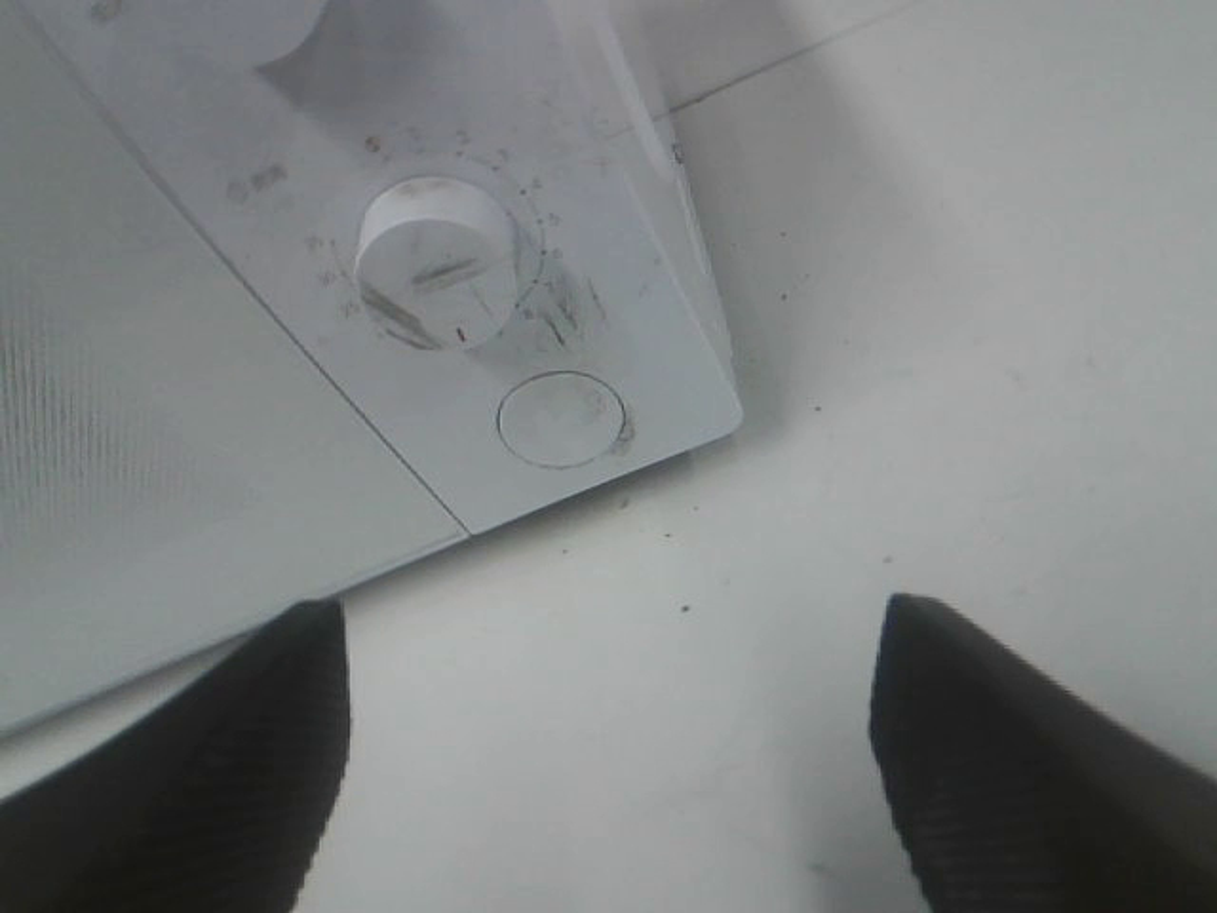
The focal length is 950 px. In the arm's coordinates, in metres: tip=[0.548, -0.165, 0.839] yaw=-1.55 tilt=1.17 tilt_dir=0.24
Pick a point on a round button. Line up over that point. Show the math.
Round button: at (556, 421)
Spot straight below the gripper: (838, 908)
Offset right in the image ≈ -0.048 m
Offset up in the image ≈ 0.122 m
Image right, in the arm's axes = (cos(yaw), sin(yaw)) = (cos(-1.55), sin(-1.55)) = (0.021, -1.000)
Image up, in the arm's axes = (-sin(yaw), cos(yaw)) = (1.000, 0.021)
Move = offset right * image right + offset up * image up = -0.048 * (0.021, -1.000) + 0.122 * (1.000, 0.021) = (0.121, 0.051) m
Target = tip + move = (0.548, -0.165) + (0.121, 0.051) = (0.669, -0.114) m
Distance to move = sqrt(0.121^2 + 0.051^2) = 0.131 m
Lined up already (within 0.02 m)? 0.131 >= 0.02, so no
